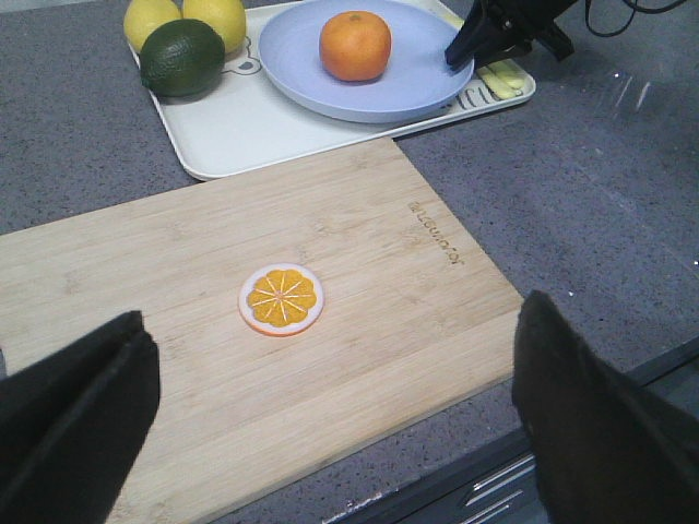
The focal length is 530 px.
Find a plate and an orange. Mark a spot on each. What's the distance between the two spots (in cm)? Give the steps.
Plate: pixel (418, 84), depth ~ 56.9 cm
Orange: pixel (355, 37), depth ~ 51.4 cm
Difference in the image plane ~ 7.4 cm
Depth difference = 56.9 - 51.4 = 5.5 cm
Distance = sqrt(difference in the image plane**2 + depth difference**2) = sqrt(7.4**2 + 5.5**2) = 9.2 cm
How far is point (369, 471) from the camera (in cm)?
30.5
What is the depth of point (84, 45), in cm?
58.0
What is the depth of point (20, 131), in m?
0.481
